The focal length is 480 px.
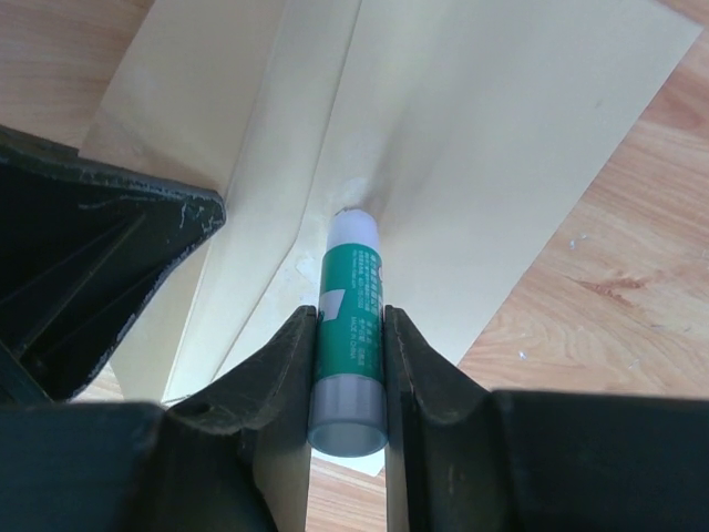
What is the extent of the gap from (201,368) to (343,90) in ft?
0.436

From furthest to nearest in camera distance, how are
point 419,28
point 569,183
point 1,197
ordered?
point 569,183 → point 419,28 → point 1,197

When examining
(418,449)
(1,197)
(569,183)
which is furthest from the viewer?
(569,183)

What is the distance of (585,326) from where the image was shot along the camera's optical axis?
0.188m

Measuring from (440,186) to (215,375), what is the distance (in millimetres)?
127

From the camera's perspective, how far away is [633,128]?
149mm

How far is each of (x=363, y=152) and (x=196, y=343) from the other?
4.26 inches

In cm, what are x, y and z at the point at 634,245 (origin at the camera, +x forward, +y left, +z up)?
(16.9, -10.0, 0.7)

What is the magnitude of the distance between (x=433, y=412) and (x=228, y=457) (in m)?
0.032

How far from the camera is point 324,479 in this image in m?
0.244

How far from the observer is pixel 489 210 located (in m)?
0.165

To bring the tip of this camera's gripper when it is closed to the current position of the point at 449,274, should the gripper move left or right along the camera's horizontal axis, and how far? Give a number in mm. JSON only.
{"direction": "right", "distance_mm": 43}

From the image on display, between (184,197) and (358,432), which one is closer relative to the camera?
(358,432)

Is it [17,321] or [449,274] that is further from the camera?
[449,274]

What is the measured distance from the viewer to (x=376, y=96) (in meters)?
0.147

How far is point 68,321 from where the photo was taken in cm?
11.9

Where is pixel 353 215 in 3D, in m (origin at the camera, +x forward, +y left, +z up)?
(0.162, 0.000, 0.017)

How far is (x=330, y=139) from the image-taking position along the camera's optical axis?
155 millimetres

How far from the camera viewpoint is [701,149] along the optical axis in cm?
15.1

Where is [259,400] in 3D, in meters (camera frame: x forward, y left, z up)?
(0.078, 0.016, -0.022)

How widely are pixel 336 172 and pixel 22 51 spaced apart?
0.105 meters

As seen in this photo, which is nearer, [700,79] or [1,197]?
[1,197]

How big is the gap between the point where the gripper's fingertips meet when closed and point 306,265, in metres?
0.035

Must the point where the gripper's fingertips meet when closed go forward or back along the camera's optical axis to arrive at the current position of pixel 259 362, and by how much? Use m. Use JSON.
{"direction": "back", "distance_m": 0.051}

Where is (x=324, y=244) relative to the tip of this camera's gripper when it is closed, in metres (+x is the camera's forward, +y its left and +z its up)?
(0.024, 0.003, 0.025)

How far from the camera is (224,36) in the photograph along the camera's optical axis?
14.1 cm

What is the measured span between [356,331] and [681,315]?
0.455ft
